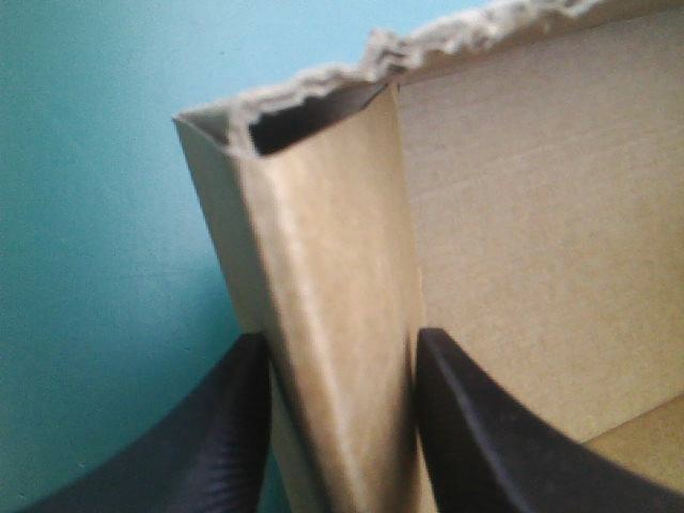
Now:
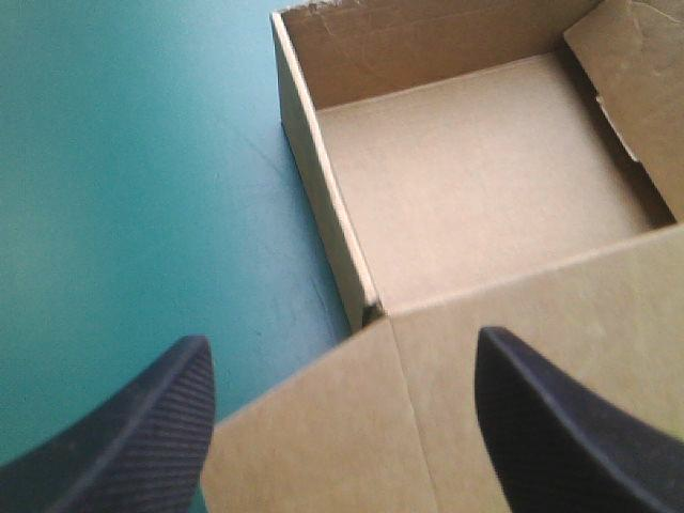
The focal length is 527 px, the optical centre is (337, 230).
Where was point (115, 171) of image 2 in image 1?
out of view
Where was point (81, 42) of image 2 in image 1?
out of view
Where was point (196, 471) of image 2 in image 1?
on the gripper
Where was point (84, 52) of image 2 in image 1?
out of view
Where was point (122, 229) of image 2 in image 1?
out of view
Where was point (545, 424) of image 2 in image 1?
on the gripper
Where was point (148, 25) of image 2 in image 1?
out of view
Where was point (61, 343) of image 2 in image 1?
out of view
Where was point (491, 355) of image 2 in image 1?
on the gripper
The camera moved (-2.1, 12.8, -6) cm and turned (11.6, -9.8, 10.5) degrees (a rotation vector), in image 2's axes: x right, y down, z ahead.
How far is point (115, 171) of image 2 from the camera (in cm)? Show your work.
Match in image 1: out of view, so can't triangulate
Depth ≈ 35.6 cm
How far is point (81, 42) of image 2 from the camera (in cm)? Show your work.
Match in image 1: out of view, so can't triangulate
Depth ≈ 39.6 cm
